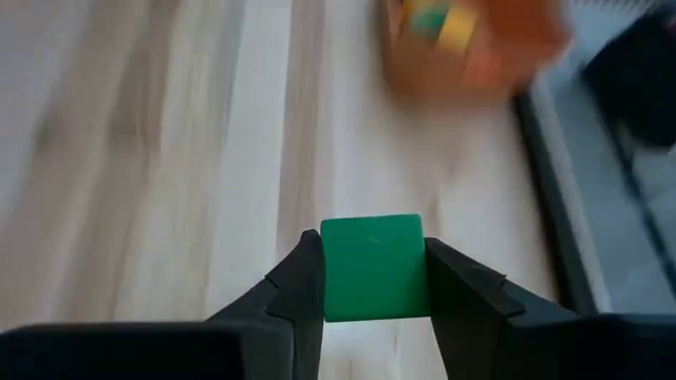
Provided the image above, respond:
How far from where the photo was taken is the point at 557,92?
1.195 feet

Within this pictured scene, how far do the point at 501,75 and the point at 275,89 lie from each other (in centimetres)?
19.4

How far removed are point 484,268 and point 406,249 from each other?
0.071ft

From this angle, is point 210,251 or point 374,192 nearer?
point 210,251

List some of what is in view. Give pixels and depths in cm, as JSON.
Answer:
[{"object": "small green block", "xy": [372, 267], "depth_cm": 9.4}]

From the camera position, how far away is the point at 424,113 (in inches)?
12.57

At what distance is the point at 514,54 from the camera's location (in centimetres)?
26.3

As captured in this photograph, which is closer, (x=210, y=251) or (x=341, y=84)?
(x=210, y=251)

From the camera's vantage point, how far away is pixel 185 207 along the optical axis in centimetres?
24.3

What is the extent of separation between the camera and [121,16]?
0.958 feet

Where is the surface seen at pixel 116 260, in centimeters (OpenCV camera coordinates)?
(-14.8, 4.4, 22.1)

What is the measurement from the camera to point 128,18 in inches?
11.50

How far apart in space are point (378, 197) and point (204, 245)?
0.135 meters

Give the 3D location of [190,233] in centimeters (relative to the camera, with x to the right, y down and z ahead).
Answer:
(-10.6, 2.9, 23.7)

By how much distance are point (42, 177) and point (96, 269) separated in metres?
0.077

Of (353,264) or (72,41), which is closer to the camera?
(353,264)

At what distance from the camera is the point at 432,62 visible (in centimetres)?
27.6

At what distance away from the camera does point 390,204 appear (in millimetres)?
277
